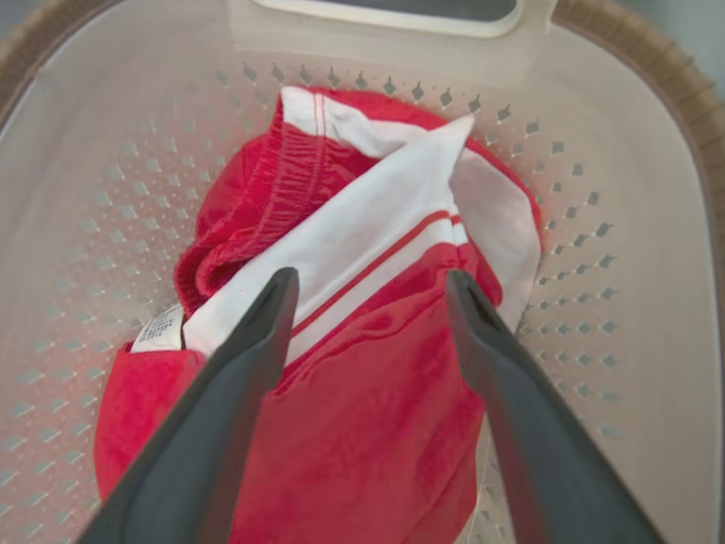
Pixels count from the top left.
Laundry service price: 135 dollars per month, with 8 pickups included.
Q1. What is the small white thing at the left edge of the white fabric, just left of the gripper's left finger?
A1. It is a clothing tag with small printed text on it.

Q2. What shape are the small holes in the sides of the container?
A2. The small holes are diamond-shaped.

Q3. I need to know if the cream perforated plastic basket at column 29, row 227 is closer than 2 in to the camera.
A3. no

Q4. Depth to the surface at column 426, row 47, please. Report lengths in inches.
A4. 5.3 in

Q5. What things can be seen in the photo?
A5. A laundry basket, red and white clothing, gripper fingers

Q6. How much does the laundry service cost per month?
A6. The laundry service costs 135 dollars per month.

